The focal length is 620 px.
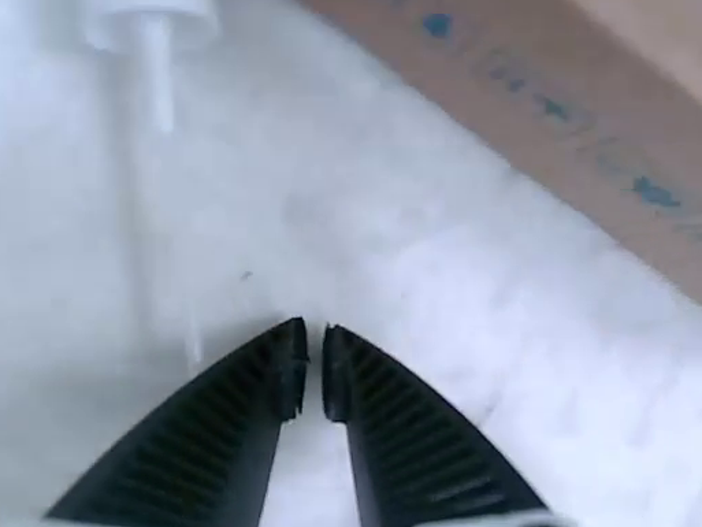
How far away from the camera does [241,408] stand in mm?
106

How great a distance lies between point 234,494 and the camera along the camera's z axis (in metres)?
0.093

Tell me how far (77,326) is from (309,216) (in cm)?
5.2

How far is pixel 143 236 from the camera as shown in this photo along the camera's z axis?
0.126 m

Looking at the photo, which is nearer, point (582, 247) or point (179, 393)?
point (179, 393)

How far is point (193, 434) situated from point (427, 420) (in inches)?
1.53

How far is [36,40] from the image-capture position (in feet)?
0.408

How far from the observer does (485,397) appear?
0.141 metres

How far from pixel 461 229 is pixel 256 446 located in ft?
0.221

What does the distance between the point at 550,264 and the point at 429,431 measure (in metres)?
0.062

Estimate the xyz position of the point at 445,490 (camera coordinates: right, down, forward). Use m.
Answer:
(0.014, 0.033, 0.090)

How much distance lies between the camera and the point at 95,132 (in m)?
0.125

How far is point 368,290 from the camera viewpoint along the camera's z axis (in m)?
0.136

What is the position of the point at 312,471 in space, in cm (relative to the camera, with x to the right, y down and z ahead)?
(-0.8, 4.4, 13.1)

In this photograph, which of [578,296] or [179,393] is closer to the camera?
[179,393]

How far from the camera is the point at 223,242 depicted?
0.130m
